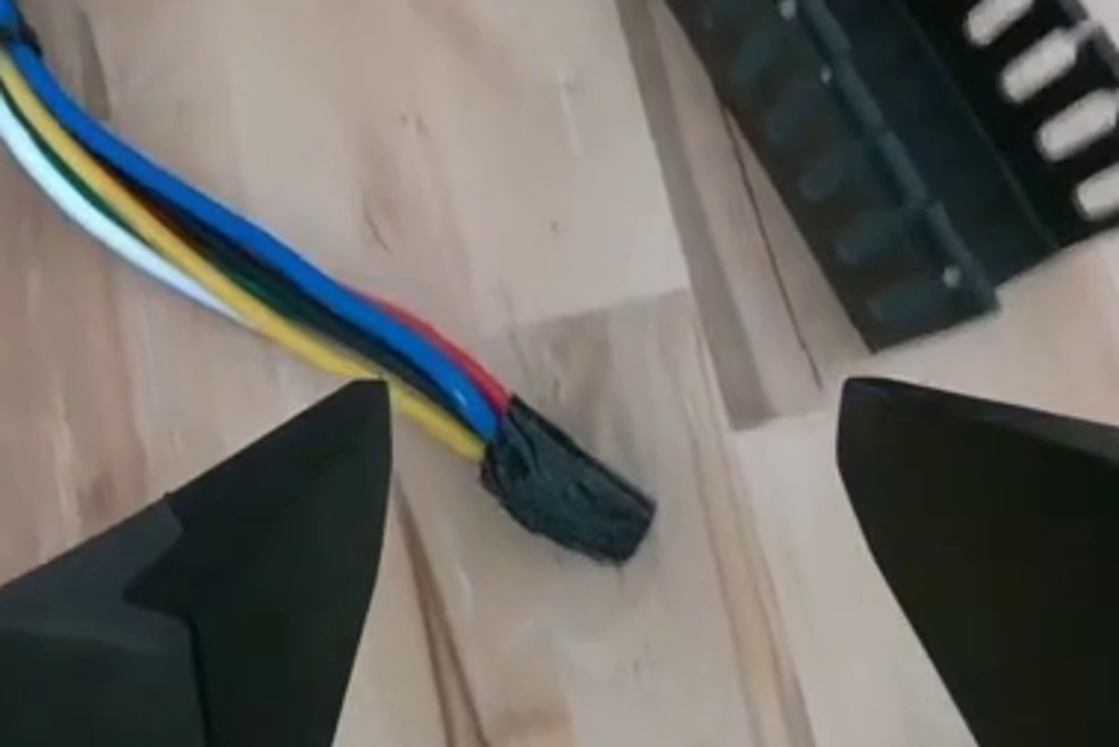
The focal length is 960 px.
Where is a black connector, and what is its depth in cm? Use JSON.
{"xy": [565, 494], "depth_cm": 18.5}
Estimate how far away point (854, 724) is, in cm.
18.8
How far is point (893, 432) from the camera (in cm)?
9.8
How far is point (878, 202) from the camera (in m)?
0.18
